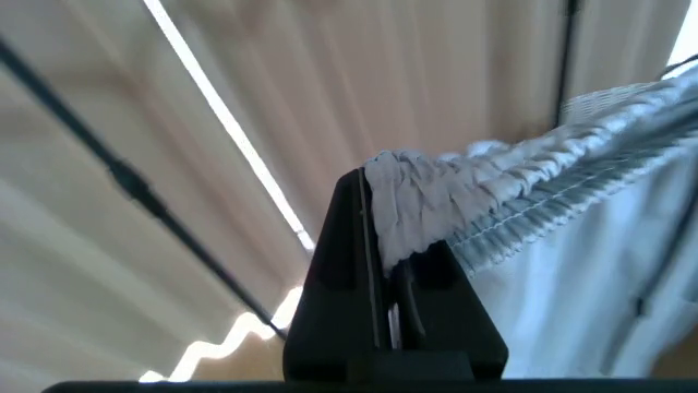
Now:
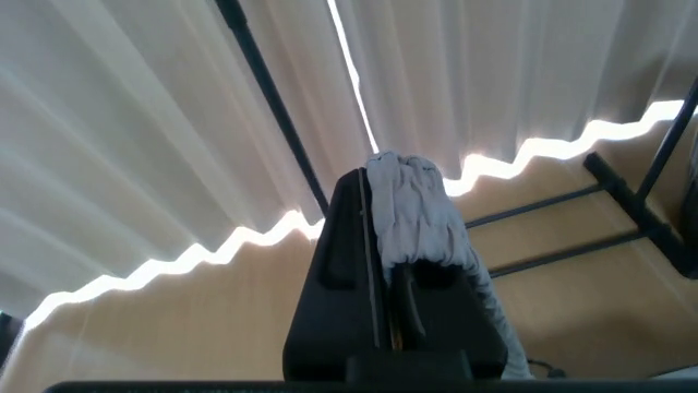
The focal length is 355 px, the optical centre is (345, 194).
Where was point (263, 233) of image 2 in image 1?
[219, 344]
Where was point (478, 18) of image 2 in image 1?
[374, 126]
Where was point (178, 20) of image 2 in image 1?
[100, 180]
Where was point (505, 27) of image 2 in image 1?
[399, 130]
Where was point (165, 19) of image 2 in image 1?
[86, 181]
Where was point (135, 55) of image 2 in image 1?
[59, 218]
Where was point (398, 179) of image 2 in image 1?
on the gripper
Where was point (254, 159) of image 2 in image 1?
[196, 277]
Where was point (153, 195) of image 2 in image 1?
[94, 336]
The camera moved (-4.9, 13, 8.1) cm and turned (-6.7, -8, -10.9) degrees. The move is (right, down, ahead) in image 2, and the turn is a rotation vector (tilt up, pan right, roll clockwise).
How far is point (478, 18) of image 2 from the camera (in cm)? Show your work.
Same point in image 1: (374, 126)
Lens distortion: small
With the camera's turn undone = (374, 126) rotated by (6.7, 8, 10.9) degrees = (443, 92)
Shift in y = 92 − 18 = 74 px
Pixels from centre = 92 − 194 = -102 px
Depth = (focal length × move down − pixels from centre × move ahead) / shift = (355 × 13 − (-102) × 8.1) / 74 = (4615 − (-826.2)) / 74 = 5441.2 / 74 = 73.5 cm
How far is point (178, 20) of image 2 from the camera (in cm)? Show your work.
Same point in image 1: (100, 180)
Lens distortion: small
With the camera's turn undone = (100, 180) rotated by (6.7, 8, 10.9) degrees = (174, 102)
Shift in y = 102 − 20 = 82 px
Pixels from centre = 102 − 194 = -92 px
Depth = (focal length × move down − pixels from centre × move ahead) / shift = (355 × 13 − (-92) × 8.1) / 82 = (4615 − (-745.2)) / 82 = 5360.2 / 82 = 65.4 cm
